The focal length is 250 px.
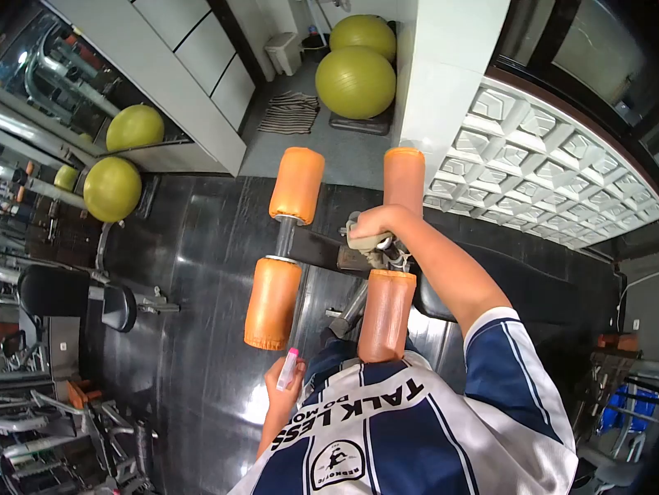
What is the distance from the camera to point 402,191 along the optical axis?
0.648 metres

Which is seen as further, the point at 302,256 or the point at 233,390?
the point at 233,390

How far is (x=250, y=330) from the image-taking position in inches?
23.98

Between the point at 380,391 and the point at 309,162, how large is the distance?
0.585 metres

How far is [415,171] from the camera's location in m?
0.645

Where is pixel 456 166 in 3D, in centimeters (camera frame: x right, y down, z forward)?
(55.2, -35.1, 95.5)

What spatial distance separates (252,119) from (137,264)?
146.9 cm

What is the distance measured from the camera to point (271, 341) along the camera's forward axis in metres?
0.597

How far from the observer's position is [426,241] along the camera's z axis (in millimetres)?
379

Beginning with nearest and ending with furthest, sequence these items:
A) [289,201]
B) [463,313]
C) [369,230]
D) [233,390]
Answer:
[463,313]
[369,230]
[289,201]
[233,390]

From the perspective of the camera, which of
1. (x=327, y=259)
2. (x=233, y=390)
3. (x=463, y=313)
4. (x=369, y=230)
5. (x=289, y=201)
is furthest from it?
(x=233, y=390)

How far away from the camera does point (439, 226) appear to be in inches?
57.60

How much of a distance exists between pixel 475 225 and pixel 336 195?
90.9cm

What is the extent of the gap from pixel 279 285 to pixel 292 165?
0.332 meters

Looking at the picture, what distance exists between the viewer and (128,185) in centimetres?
135.9

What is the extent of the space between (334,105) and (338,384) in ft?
4.644

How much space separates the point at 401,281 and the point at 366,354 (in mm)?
198

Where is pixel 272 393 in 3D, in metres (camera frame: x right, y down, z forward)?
(-0.112, 0.291, 0.437)

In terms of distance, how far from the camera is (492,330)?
0.241m

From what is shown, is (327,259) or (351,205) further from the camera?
(351,205)

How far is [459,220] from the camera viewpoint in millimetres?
1424

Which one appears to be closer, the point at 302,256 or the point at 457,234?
the point at 302,256

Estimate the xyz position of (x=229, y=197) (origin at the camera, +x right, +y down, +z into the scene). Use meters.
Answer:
(-0.669, -0.347, 1.594)
